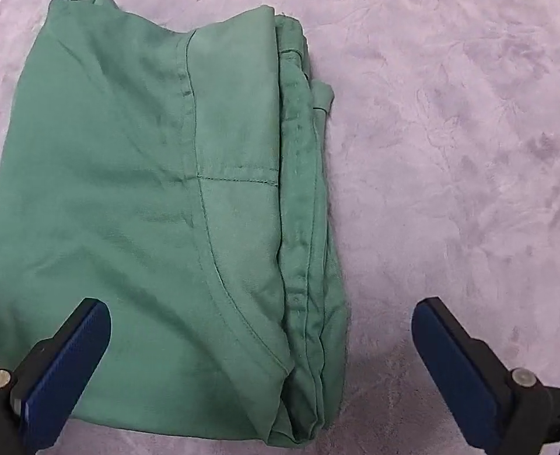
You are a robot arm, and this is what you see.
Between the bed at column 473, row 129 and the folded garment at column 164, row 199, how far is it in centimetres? about 21.1 cm
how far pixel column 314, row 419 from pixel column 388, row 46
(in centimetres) about 25.4 cm
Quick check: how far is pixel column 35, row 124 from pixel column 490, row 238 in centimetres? about 32.9 cm
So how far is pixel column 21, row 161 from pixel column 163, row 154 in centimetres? about 11.6 cm
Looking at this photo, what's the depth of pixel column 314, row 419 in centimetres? about 18.5 cm
